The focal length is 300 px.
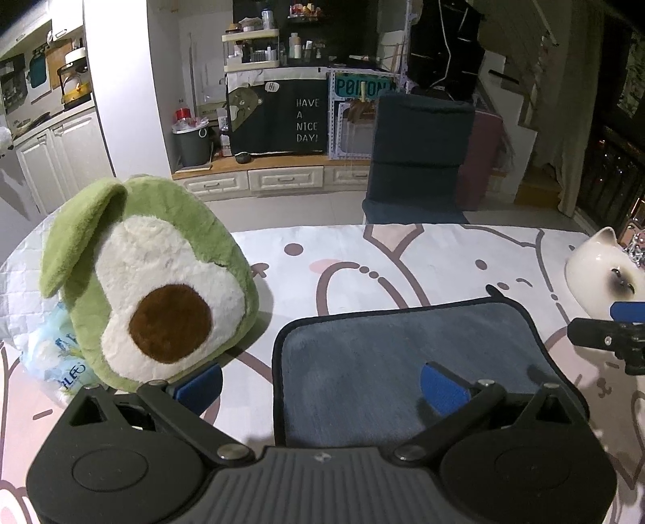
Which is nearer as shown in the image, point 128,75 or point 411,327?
point 411,327

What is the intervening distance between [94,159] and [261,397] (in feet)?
7.105

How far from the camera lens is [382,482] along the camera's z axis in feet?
0.165

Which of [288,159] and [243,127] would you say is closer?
[243,127]

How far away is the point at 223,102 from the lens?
1733 millimetres

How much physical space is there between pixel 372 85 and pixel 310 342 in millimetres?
1741

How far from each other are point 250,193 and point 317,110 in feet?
2.282

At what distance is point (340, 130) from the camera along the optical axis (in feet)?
5.341

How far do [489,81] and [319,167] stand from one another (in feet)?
4.300

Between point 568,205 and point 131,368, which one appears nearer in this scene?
point 131,368

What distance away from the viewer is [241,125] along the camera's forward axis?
1.615m

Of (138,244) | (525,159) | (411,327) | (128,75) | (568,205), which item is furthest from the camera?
(568,205)

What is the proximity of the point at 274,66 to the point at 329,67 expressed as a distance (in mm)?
318

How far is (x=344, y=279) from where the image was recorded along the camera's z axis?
1.165ft

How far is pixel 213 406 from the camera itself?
0.804ft

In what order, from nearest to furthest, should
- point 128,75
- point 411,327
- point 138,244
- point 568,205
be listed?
1. point 138,244
2. point 411,327
3. point 128,75
4. point 568,205

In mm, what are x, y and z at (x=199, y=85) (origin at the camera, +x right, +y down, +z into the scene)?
(-866, -1485, 1621)

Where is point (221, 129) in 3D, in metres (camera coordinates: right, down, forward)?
(-0.659, -1.097, 1.698)

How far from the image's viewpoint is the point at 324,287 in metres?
0.346

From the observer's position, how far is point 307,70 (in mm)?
1388

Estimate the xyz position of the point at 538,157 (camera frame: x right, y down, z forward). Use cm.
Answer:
(205.7, -130.7, 208.3)

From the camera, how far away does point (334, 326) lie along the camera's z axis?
0.983ft

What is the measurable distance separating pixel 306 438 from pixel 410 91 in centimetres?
185.4
